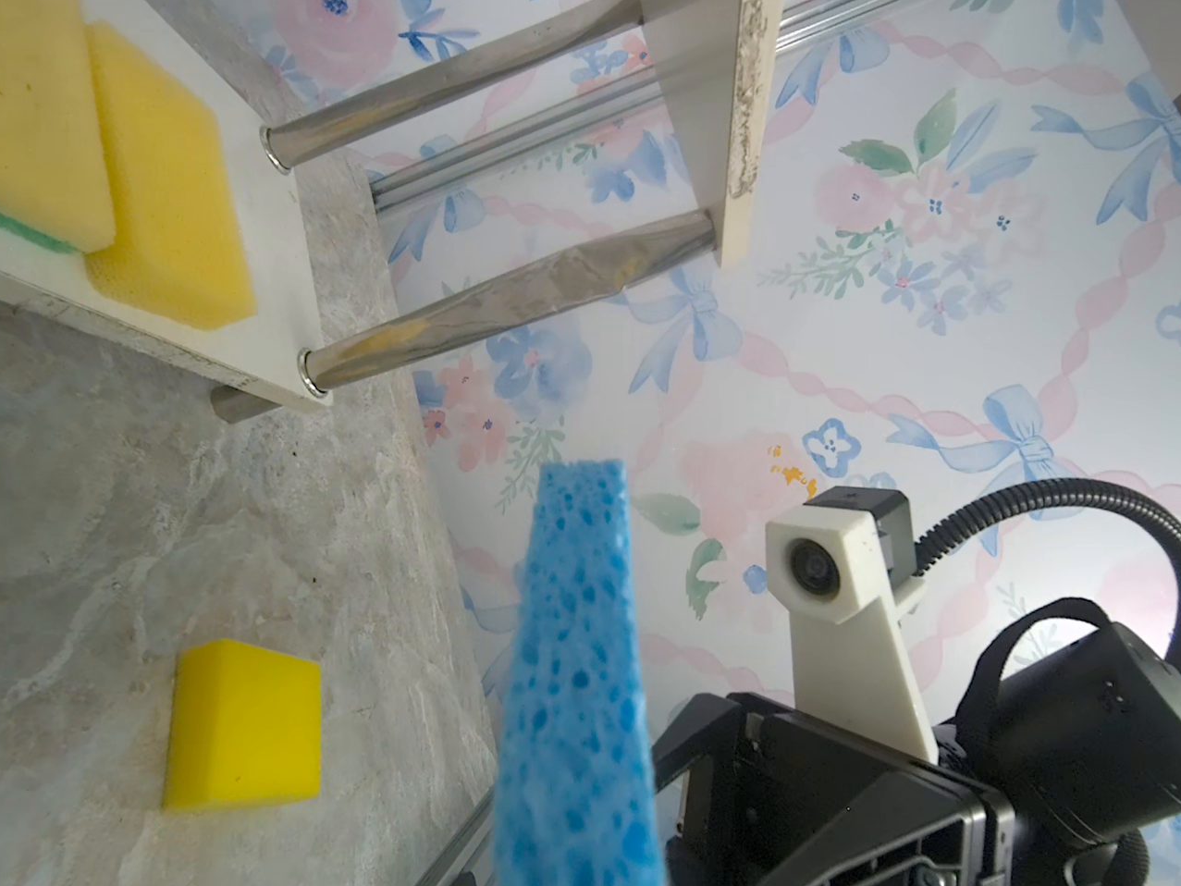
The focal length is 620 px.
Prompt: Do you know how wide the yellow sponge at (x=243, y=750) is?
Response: 3.2 in

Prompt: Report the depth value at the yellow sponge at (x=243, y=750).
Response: 12.4 in

